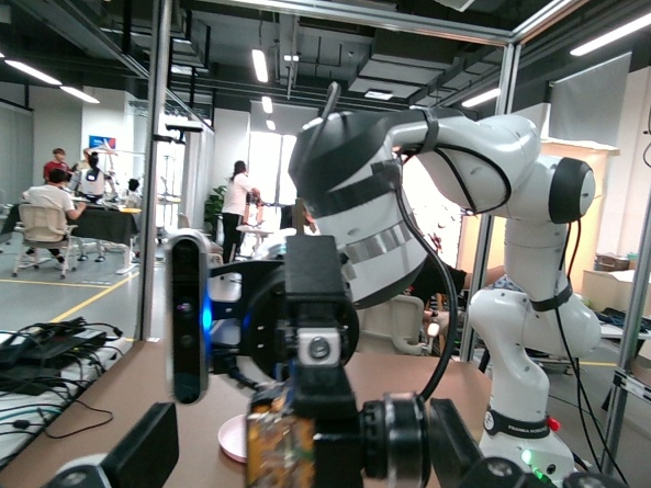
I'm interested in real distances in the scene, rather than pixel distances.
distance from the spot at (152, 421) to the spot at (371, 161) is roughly 0.336 meters
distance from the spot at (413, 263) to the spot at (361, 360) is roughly 1.127 meters
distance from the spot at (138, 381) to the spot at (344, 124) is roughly 1.042 meters
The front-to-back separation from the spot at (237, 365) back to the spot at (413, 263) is 0.159 meters.
